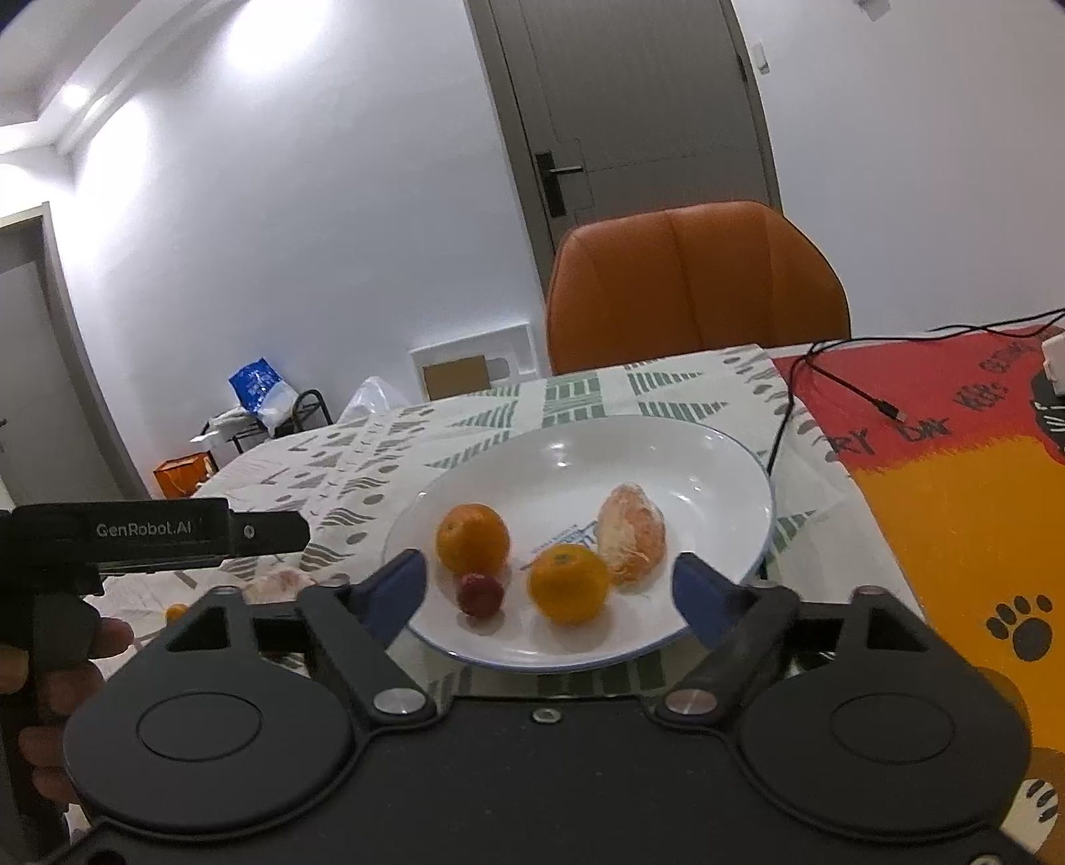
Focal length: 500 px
Camera-to-small red fruit range in centimeters?

23.1 centimetres

Camera-to-white plate range in centimeters?

26.5 centimetres

Set the gripper width for the small red fruit: how wide is it in centimeters?

2.3 centimetres

